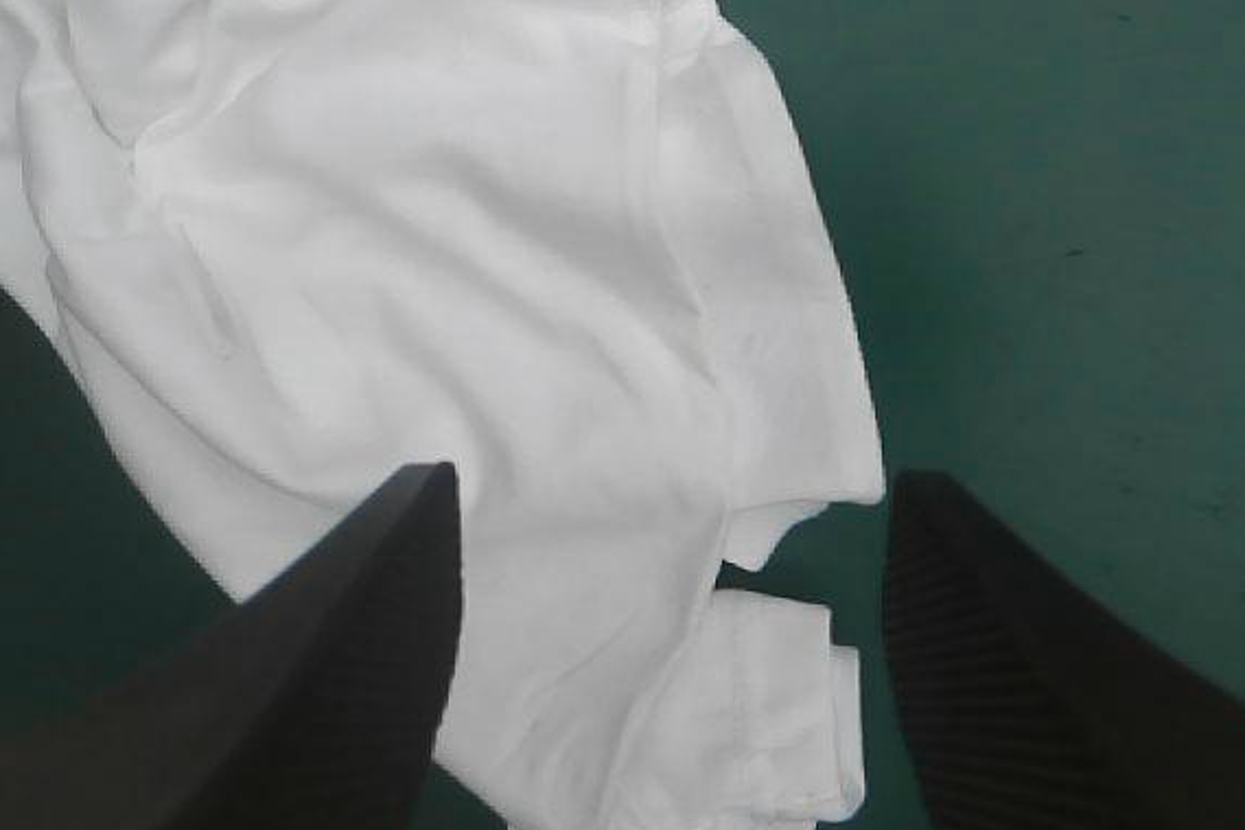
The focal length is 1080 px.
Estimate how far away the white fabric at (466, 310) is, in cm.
28.4
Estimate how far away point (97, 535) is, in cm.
30.5
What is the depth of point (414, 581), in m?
0.102
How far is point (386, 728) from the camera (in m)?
0.096
